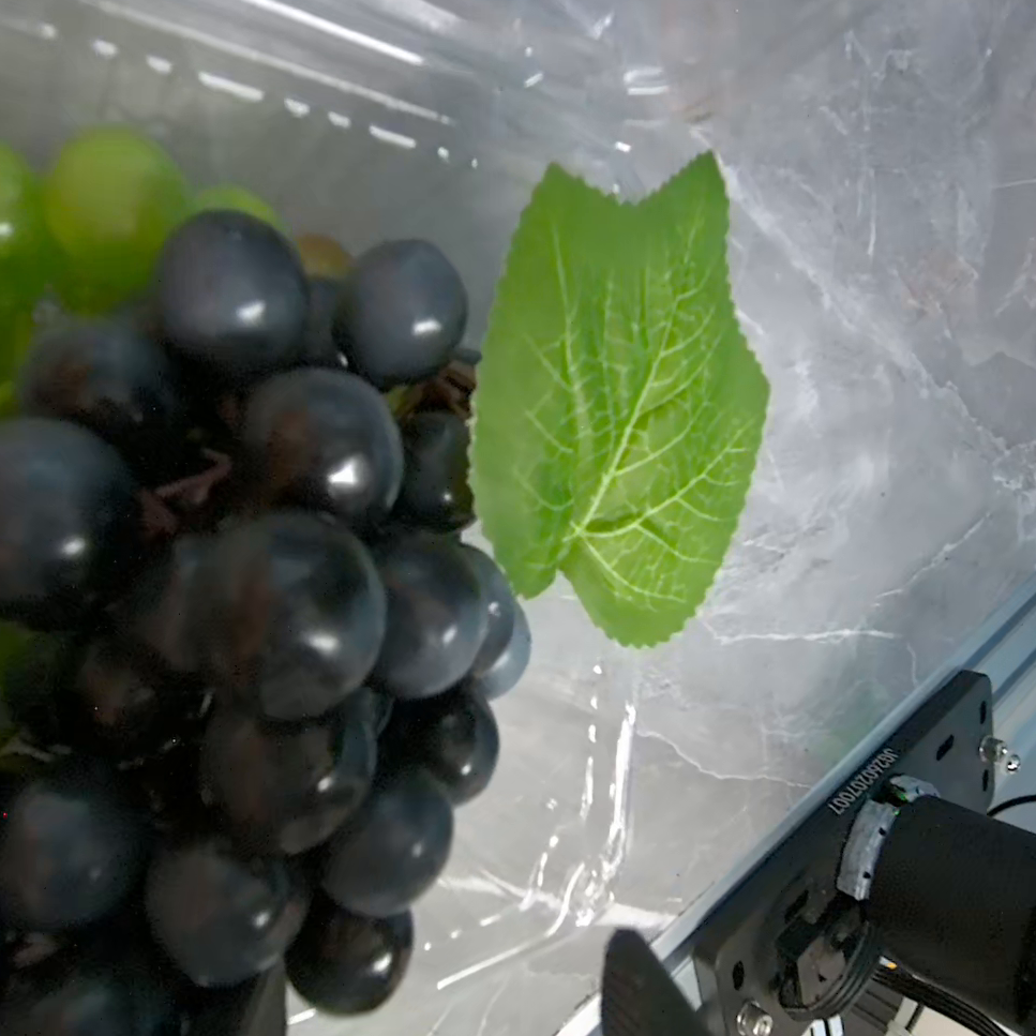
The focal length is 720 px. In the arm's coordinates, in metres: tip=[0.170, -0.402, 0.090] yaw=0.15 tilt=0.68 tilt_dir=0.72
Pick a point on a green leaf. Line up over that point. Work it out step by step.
Green leaf: at (618, 403)
Where the gripper would land: (264, 783)
Offset right in the picture ≈ 0.035 m
Offset up in the picture ≈ 0.071 m
Picture right, in the arm's axes = (cos(yaw), sin(yaw)) = (cos(0.15), sin(0.15)) = (0.989, 0.149)
Picture up, in the arm's axes = (-sin(yaw), cos(yaw)) = (-0.149, 0.989)
Move = offset right · picture right + offset up · picture up = 0.035 · (0.989, 0.149) + 0.071 · (-0.149, 0.989) = (0.024, 0.075) m
Goal = tip + move = (0.170, -0.402) + (0.024, 0.075) = (0.194, -0.327) m
Distance to move = √(0.024² + 0.075²) = 0.079 m
Lined up before the move (within 0.02 m)? 0.079 ≥ 0.02, so no
